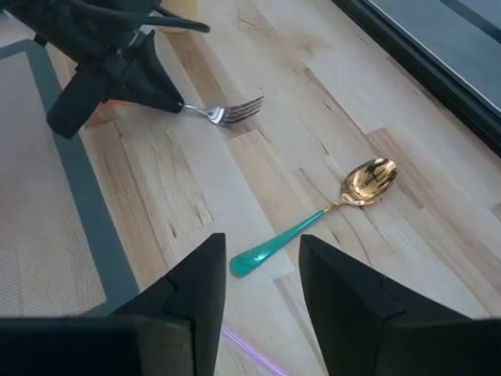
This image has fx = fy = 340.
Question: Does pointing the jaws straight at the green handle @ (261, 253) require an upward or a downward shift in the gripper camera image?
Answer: Down, in its own frame.

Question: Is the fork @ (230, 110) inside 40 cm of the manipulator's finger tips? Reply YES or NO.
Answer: YES

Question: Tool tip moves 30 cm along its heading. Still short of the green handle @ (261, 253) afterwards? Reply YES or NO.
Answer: NO

